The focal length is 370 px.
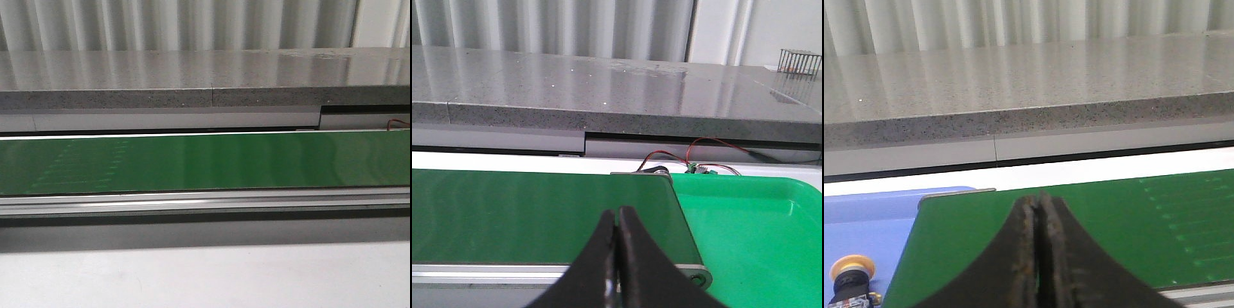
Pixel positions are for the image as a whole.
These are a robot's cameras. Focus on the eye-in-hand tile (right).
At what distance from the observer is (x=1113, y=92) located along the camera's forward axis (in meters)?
0.566

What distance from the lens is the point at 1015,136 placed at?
0.551 metres

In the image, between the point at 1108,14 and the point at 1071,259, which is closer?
the point at 1071,259

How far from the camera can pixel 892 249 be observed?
16.08 inches

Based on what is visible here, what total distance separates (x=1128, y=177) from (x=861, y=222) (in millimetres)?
345

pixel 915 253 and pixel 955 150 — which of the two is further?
pixel 955 150

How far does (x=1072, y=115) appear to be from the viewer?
53.9 cm

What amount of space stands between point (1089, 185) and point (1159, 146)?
0.820 ft

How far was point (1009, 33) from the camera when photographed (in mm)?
988

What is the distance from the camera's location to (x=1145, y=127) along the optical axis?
1.832ft

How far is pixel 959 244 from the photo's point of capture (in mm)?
311

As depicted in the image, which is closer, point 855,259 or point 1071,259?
point 1071,259

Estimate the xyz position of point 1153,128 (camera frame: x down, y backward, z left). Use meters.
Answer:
(-0.039, -0.560, -0.189)

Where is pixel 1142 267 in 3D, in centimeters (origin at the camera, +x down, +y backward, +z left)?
(8.2, -27.5, -8.3)

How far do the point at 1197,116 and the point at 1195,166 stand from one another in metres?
0.080

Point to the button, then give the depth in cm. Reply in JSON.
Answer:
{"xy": [848, 290], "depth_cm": 32.4}

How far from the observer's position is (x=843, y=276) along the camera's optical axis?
0.335 metres

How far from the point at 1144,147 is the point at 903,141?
363 mm

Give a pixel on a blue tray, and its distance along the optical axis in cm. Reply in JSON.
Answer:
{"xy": [854, 226], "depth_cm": 44.5}
